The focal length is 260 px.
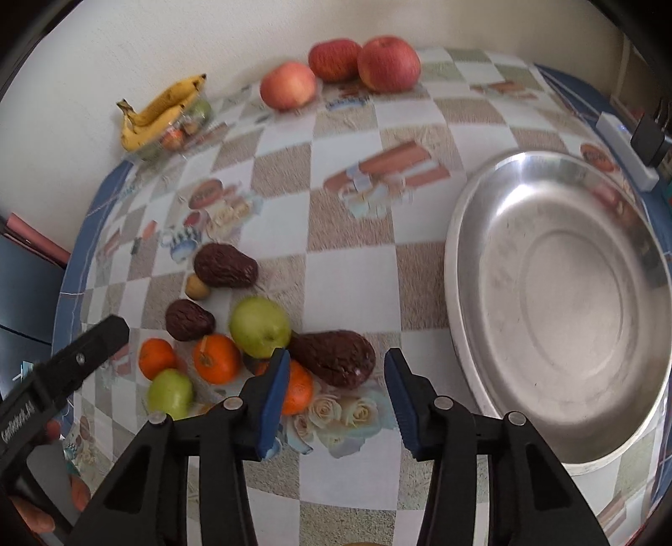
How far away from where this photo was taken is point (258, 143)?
255 millimetres

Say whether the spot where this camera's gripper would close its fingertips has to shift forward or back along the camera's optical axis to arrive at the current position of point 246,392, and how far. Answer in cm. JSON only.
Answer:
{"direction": "back", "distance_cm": 4.7}

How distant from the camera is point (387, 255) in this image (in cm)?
17.6

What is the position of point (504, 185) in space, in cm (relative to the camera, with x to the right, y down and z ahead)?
(12.4, -7.6, 14.8)

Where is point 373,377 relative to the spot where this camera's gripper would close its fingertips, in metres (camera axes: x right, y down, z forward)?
(0.023, 0.019, 0.024)

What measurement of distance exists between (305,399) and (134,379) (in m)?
0.217

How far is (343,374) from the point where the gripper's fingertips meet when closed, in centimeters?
1.0

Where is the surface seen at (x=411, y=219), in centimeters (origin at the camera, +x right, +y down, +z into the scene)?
(5.6, -5.1, 17.9)

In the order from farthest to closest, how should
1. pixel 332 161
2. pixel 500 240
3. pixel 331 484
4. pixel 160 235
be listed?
pixel 160 235, pixel 332 161, pixel 500 240, pixel 331 484

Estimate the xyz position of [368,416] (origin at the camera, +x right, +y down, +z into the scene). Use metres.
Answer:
(0.021, 0.079, 0.146)

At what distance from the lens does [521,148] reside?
138mm

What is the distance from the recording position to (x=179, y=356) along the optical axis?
7.77 inches

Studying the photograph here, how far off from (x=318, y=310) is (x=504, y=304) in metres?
0.128

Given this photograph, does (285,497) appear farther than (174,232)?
No

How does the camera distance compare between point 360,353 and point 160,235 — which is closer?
point 360,353

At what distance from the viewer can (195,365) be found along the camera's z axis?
0.159 metres

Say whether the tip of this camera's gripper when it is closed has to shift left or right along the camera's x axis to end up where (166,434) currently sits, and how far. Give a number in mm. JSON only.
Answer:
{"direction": "left", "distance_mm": 52}

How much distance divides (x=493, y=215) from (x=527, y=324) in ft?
0.263

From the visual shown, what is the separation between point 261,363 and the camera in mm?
172

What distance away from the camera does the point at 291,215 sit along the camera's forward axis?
210 mm

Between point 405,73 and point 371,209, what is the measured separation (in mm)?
182

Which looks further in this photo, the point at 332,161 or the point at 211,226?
the point at 211,226

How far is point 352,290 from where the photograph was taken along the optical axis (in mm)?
175

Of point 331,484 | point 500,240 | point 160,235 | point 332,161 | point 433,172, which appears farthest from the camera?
point 160,235

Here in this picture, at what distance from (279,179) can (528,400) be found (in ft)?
0.887

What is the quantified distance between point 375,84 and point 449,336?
27.6cm

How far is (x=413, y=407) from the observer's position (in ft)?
0.231
